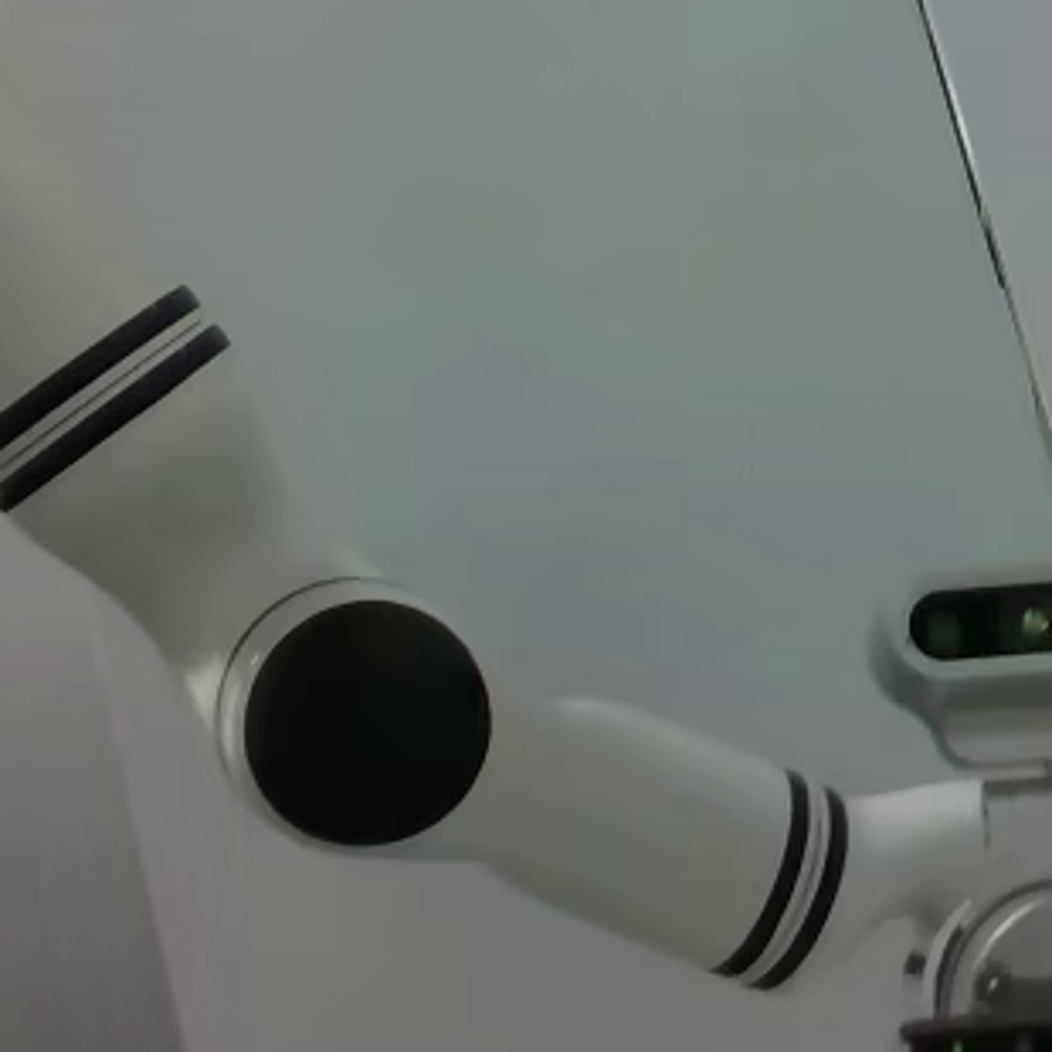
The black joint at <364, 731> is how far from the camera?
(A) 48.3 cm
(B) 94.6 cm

A

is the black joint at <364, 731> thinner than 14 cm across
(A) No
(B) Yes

B

